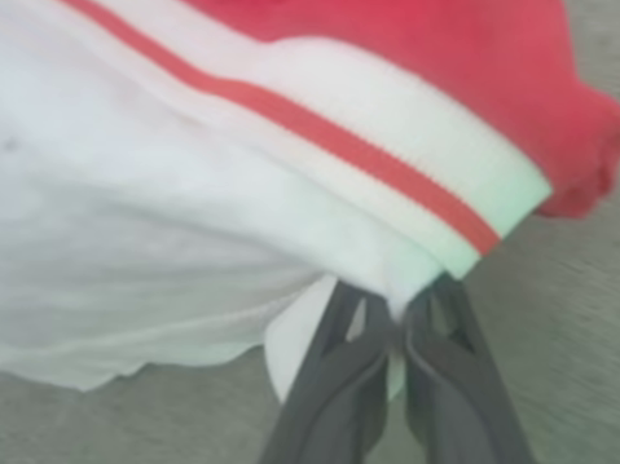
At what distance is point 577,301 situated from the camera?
16.7 centimetres

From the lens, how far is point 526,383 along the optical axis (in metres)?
0.165

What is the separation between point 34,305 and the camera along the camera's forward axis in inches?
5.25

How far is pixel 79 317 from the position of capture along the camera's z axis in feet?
0.449

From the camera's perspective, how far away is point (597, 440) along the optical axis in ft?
0.512

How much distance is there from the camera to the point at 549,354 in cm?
16.5

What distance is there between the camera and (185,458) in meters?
0.182

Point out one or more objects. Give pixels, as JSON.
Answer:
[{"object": "white fabric", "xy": [99, 198]}]
